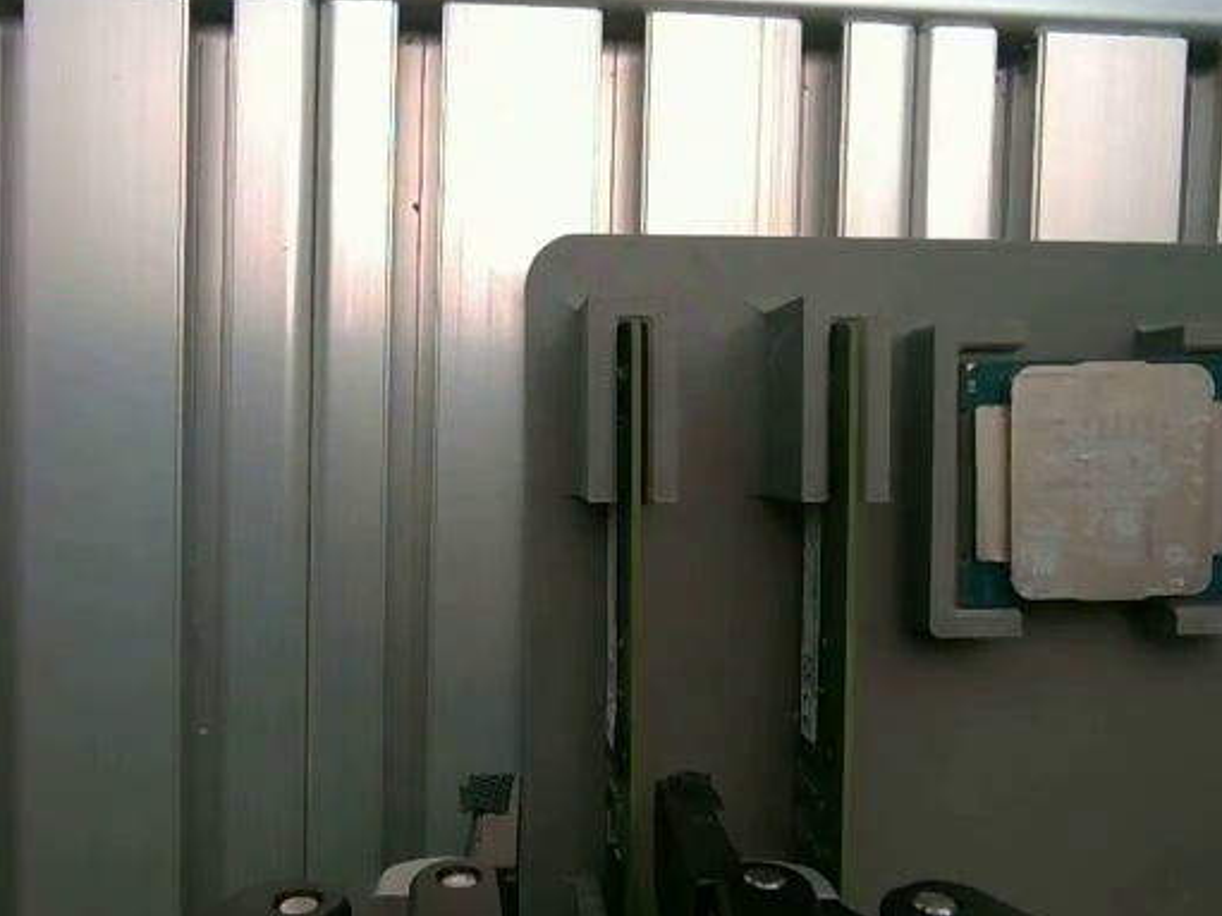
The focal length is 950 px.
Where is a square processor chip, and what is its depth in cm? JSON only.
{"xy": [1106, 481], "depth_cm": 17.0}
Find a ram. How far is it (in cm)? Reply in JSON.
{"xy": [627, 587], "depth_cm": 16.5}
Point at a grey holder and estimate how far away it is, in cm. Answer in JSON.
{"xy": [728, 491], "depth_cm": 18.0}
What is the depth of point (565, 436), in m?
0.18
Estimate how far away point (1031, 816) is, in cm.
18.5
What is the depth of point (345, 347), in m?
0.18
